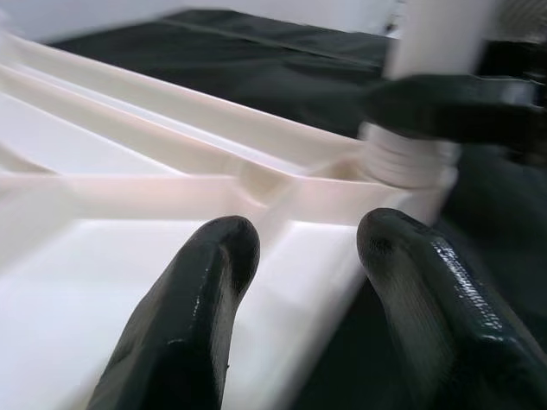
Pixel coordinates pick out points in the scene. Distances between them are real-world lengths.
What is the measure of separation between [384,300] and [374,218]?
0.070 ft

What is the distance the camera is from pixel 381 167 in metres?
0.164

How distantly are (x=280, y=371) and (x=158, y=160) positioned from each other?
0.136 metres

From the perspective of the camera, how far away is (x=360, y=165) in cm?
17.1

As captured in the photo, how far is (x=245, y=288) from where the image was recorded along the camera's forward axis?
96mm

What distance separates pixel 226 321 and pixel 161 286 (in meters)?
0.015

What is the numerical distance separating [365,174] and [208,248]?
11.5cm

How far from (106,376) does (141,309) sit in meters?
0.012

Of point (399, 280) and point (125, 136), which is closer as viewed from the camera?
point (399, 280)

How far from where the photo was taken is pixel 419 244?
71 millimetres

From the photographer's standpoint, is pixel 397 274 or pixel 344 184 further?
pixel 344 184

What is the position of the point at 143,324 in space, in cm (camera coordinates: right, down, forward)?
(-2.2, 2.1, 6.1)

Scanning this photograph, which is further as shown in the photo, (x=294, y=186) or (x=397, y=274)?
(x=294, y=186)

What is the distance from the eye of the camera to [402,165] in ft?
0.524

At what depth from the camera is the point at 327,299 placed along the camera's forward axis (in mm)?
131

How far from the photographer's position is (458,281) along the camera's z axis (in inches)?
2.44

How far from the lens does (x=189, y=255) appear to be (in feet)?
0.237

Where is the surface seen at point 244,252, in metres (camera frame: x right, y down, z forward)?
(-0.007, 0.012, 0.088)

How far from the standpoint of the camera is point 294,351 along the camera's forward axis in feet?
0.383

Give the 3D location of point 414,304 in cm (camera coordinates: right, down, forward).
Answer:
(2.7, 1.9, 6.7)
